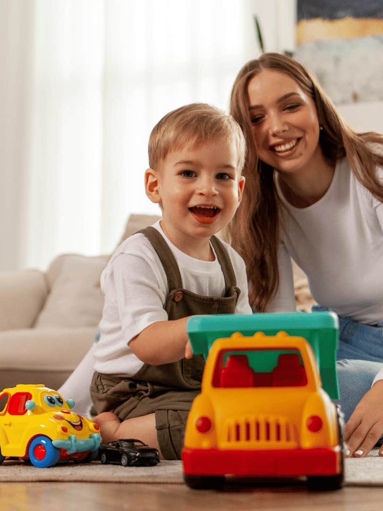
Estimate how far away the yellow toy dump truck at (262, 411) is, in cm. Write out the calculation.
Opposite edges: (263, 313), (262, 477)
Real size ~ 16.7 cm
Size in the image = sqrt((263 - 262)**2 + (477 - 313)**2) = 164 px
Focal length ~ 740 px
Distance = focal length * real size / size in the image = 740 * 16.7 / 164 = 75.4 cm
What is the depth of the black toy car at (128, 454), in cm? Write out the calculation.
Opposite edges: (97, 453), (159, 453)
Real size ~ 8.2 cm
Size in the image = 159 - 97 = 62 px
Distance = focal length * real size / size in the image = 740 * 8.2 / 62 = 97.9 cm
